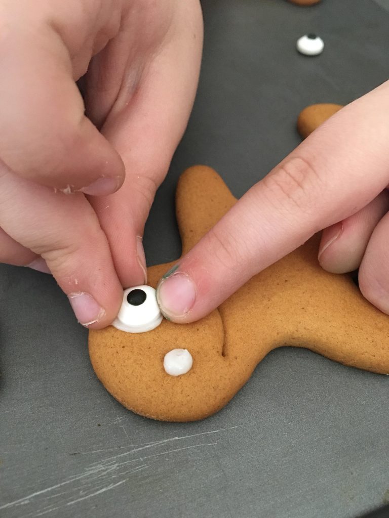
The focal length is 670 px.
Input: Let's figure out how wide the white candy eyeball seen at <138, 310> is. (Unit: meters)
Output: 0.012 m
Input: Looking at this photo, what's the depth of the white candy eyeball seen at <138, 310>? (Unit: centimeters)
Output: 15.6 cm
